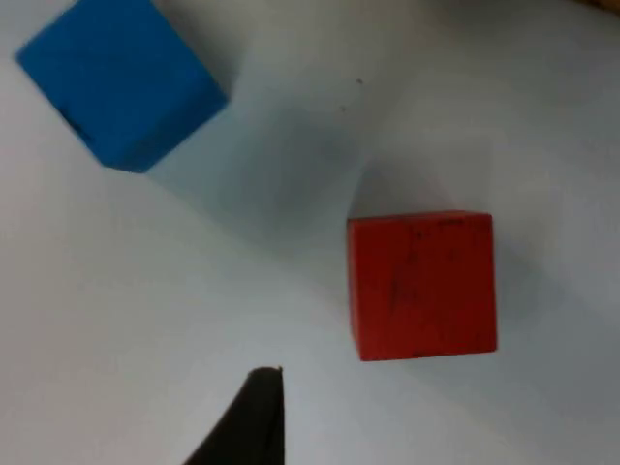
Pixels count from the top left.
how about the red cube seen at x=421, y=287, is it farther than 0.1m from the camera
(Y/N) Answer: Y.
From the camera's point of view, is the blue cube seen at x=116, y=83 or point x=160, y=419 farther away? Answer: Farther: point x=160, y=419
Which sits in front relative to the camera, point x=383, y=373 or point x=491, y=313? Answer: It's point x=491, y=313.
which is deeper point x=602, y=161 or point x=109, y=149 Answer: Point x=602, y=161 is more distant.
